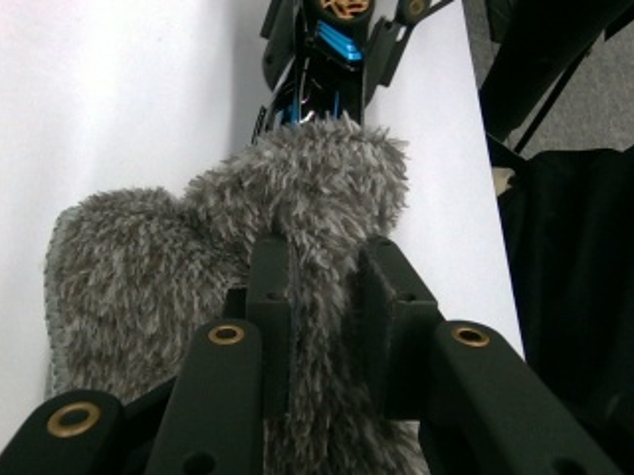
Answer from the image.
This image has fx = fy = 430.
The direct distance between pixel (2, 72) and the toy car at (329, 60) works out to six inches.
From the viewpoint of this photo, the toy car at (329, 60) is six inches away.
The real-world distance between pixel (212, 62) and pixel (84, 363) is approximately seven inches.
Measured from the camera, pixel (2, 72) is seven inches away.
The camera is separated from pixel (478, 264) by eight inches.
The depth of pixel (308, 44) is six inches.
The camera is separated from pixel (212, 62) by eight inches.
